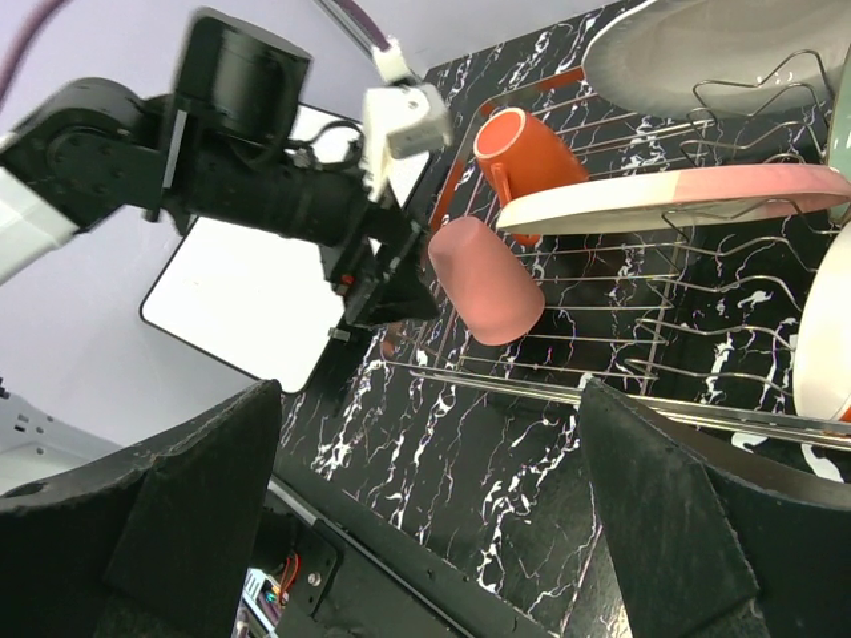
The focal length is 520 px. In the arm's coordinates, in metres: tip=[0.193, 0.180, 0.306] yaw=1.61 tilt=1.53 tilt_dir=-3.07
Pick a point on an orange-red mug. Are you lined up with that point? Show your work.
Orange-red mug: pixel (527, 153)
Spot straight below the gripper: (731, 567)
Error right in the picture ≈ -0.028 m
Error up in the picture ≈ 0.329 m
Picture right, in the arm's axes = (cos(yaw), sin(yaw)) = (cos(1.61), sin(1.61)) = (-0.039, 0.999)
Picture up, in the arm's axes = (-sin(yaw), cos(yaw)) = (-0.999, -0.039)
Move = error right * picture right + error up * picture up = -0.028 * (-0.039, 0.999) + 0.329 * (-0.999, -0.039) = (-0.328, -0.041) m
New position = tip + move = (0.193, 0.180) + (-0.328, -0.041) = (-0.135, 0.139) m
Distance to move = sqrt((-0.328)^2 + (-0.041)^2) = 0.331 m
Lined up (within 0.02 m)? 0.331 >= 0.02, so no
